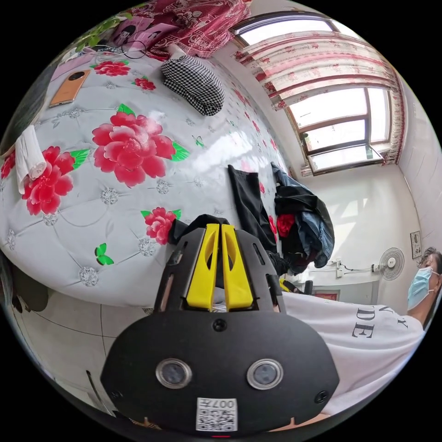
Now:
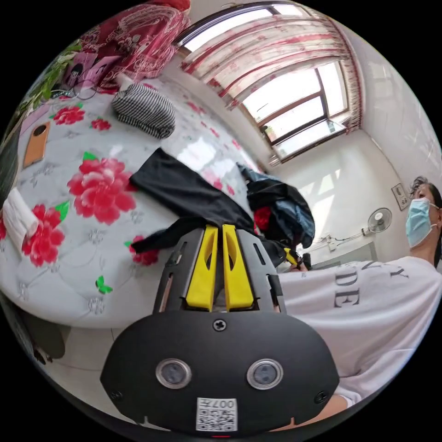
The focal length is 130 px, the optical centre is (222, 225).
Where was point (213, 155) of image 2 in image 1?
[252, 147]
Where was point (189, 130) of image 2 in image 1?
[233, 117]
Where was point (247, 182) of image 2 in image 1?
[277, 184]
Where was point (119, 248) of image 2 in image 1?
[134, 216]
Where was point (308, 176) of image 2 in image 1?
[335, 195]
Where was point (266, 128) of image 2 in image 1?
[306, 136]
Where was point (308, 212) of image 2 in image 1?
[331, 232]
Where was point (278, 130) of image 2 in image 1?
[315, 141]
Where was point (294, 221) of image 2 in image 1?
[315, 237]
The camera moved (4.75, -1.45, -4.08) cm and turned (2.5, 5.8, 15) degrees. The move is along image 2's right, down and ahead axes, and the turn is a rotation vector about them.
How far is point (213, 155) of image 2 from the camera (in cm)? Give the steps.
Same point in image 1: (252, 147)
Lens distortion: too large to triangulate
Depth by eye ~ 86.7 cm
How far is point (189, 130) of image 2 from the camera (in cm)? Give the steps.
Same point in image 1: (233, 117)
Lens distortion: too large to triangulate
Depth by eye ~ 73.7 cm
